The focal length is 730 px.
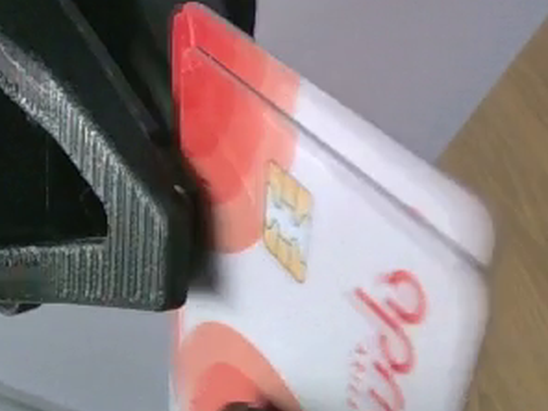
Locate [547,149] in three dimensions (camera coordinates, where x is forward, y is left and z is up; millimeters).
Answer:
(416, -162, 33)

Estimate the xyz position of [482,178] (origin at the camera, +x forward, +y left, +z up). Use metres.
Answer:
(0.468, -0.137, 0.018)

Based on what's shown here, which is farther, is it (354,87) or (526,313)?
(354,87)

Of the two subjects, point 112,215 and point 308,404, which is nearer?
point 308,404

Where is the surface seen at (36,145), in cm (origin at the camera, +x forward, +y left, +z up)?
(13.4, 4.3, 1.1)

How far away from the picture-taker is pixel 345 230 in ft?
0.223

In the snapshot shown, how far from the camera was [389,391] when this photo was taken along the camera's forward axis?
0.067 metres

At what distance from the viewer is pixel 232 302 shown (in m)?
0.090

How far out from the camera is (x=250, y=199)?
8.2 centimetres

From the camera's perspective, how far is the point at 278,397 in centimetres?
8.5

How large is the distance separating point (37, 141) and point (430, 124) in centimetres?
47.6

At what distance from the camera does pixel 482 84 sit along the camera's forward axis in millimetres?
555

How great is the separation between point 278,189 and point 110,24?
77mm

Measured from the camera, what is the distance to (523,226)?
40.3cm

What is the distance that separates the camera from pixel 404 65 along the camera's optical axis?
552mm

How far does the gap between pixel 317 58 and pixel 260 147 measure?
1.595 ft

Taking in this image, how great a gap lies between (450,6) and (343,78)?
0.097m

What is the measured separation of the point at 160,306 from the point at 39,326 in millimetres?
642

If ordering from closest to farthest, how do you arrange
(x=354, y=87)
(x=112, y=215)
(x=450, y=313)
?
(x=450, y=313) → (x=112, y=215) → (x=354, y=87)

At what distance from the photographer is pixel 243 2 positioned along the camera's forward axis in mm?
181

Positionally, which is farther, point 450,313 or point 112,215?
point 112,215

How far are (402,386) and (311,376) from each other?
0.57 inches

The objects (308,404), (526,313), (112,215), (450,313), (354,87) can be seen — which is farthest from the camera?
(354,87)
